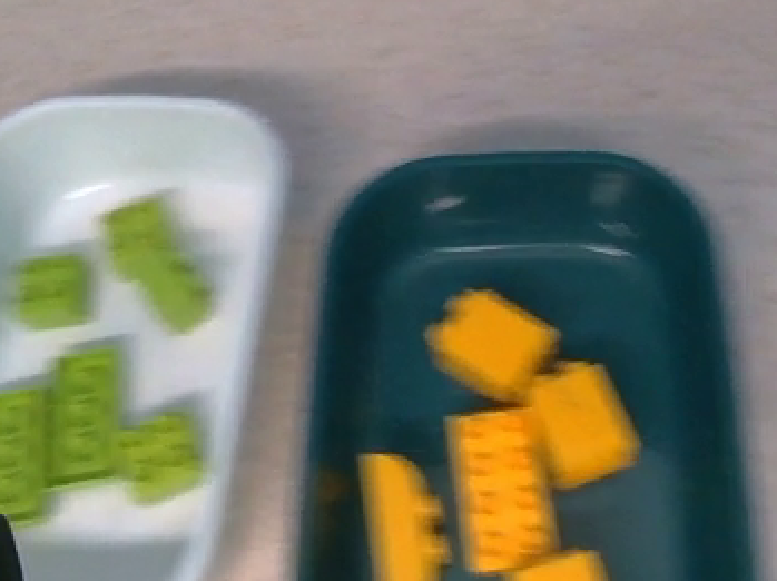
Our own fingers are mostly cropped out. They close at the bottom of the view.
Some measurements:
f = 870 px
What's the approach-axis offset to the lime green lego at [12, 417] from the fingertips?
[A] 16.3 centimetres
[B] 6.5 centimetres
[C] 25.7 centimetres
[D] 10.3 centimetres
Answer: C
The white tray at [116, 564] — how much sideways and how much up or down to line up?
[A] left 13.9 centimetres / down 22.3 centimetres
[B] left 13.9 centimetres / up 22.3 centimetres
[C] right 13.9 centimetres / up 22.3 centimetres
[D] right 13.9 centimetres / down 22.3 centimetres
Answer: A
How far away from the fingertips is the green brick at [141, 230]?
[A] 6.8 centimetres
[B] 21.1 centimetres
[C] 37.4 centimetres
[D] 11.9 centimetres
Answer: C
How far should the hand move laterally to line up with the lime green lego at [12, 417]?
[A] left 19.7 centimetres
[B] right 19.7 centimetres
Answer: A
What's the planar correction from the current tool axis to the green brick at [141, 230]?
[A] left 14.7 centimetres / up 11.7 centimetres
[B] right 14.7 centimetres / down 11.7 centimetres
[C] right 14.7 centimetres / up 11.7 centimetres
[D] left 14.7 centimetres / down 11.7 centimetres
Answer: D
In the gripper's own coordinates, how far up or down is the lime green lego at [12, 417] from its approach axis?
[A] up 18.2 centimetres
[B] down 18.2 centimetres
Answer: B
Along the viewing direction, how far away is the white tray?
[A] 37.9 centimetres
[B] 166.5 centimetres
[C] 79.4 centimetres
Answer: A
